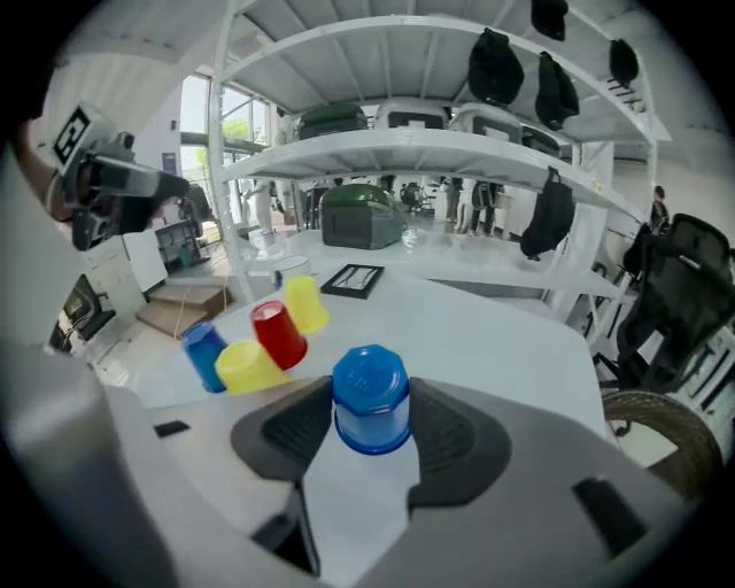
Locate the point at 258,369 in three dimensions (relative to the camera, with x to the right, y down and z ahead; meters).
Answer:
(-0.102, 0.068, 0.135)

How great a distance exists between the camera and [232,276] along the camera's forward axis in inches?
57.84

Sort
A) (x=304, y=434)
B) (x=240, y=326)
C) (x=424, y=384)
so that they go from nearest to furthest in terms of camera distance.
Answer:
(x=304, y=434) < (x=424, y=384) < (x=240, y=326)

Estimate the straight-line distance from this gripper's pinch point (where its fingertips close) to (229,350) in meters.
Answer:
0.14

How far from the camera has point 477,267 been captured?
0.53 m

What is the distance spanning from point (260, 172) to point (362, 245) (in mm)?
563

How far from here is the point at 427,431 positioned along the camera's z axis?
73mm

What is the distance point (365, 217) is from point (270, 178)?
0.58m

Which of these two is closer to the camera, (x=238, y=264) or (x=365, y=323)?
(x=365, y=323)

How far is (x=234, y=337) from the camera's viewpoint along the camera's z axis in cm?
26.1

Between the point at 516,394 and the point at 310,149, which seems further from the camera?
the point at 310,149

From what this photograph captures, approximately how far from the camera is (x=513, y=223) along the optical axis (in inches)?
101.63

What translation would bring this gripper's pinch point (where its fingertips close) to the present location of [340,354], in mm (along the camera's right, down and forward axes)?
(-37, 32, 130)

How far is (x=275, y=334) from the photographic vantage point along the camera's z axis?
0.20m

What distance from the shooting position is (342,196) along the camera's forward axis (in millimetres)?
605

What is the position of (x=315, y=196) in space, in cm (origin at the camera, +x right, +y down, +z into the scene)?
(-65.1, -113.4, 181.0)

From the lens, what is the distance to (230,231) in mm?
557

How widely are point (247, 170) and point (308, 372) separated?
25.97 inches

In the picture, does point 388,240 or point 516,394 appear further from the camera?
point 388,240

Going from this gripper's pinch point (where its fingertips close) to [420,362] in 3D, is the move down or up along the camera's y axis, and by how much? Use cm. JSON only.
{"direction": "down", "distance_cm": 3.8}

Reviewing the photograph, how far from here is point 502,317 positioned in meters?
0.28

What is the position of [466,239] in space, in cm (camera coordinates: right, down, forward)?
(52.2, -30.2, 85.7)

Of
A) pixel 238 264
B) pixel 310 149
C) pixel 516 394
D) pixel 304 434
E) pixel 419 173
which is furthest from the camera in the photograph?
pixel 419 173

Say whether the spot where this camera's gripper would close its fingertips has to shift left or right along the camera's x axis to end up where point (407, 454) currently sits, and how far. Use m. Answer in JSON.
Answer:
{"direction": "right", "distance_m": 0.040}

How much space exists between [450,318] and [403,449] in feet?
0.72

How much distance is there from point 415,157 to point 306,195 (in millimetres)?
1729

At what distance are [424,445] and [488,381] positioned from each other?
16.1 cm
